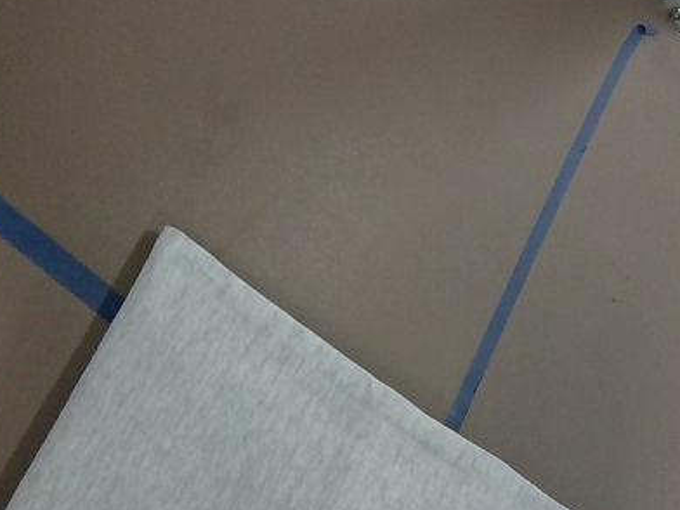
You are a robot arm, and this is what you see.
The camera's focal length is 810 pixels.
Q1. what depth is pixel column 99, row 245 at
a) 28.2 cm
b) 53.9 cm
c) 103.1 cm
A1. a

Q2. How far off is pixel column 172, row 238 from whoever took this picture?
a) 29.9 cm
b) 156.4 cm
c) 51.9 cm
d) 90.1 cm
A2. a

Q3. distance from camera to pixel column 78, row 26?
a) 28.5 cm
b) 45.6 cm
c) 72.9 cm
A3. a

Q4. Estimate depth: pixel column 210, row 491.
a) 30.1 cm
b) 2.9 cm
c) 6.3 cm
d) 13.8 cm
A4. a

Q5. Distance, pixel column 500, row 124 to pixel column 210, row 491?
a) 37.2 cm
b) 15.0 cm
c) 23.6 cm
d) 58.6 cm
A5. c

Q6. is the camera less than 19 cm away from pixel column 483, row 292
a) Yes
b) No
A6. b

